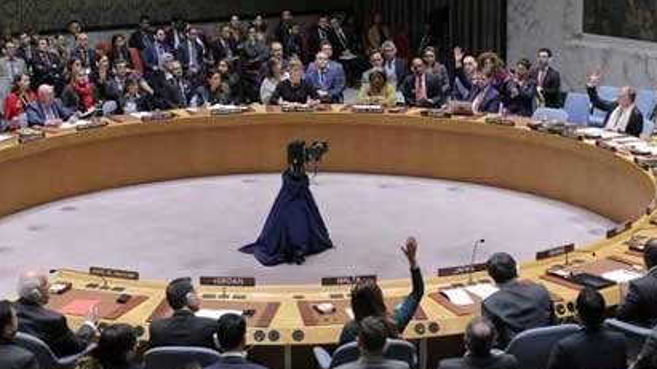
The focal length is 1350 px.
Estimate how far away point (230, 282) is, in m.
8.570
